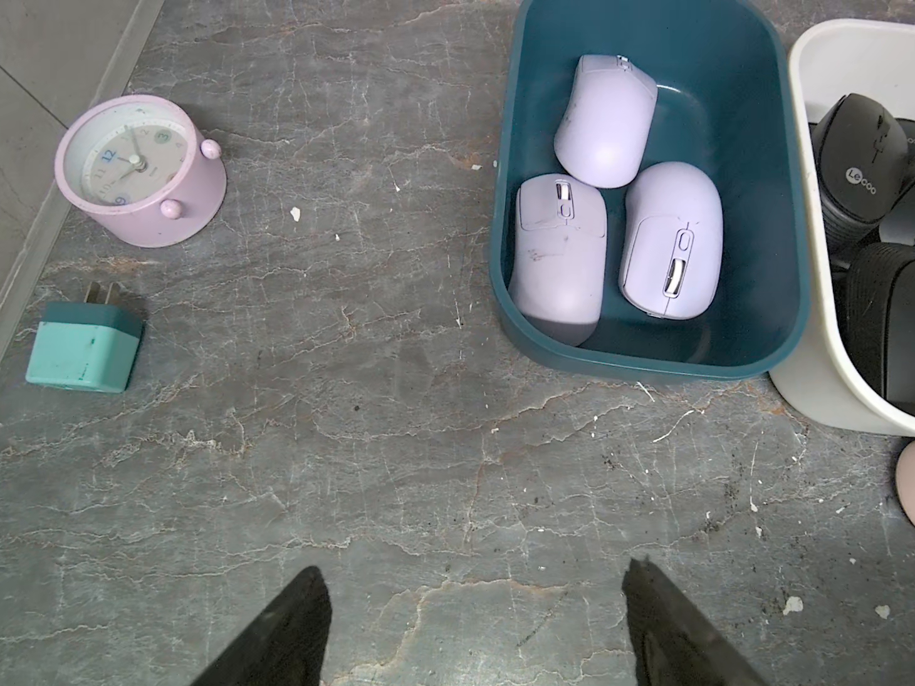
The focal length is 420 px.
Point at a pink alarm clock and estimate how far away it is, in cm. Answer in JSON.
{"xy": [139, 170], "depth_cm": 26.7}
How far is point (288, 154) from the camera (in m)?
0.302
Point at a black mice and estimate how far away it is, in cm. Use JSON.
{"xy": [858, 139], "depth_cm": 24.8}
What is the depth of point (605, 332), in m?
0.271
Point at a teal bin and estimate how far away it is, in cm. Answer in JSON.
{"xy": [703, 45], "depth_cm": 28.8}
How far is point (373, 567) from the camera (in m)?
0.234
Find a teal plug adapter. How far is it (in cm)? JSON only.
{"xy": [89, 335], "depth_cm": 23.6}
